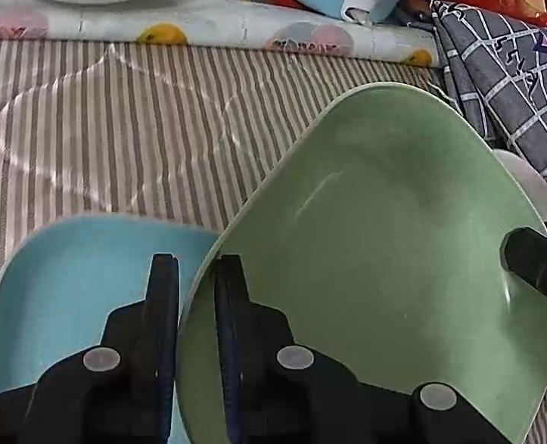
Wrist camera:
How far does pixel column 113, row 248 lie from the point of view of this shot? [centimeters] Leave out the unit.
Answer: 22.0
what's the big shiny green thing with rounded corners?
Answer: a green plate
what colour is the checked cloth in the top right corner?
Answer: dark grey with white lines
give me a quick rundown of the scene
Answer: The gripper's black fingers are at the rim of a tilted green plate, with another black part touching its right side. A blue plate lies to the left on a striped cloth. Along the top there's a pale cloth edge with coloured spots, and a dark checked cloth is in the top right corner.
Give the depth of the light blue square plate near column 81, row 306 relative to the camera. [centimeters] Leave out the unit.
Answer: 21.3
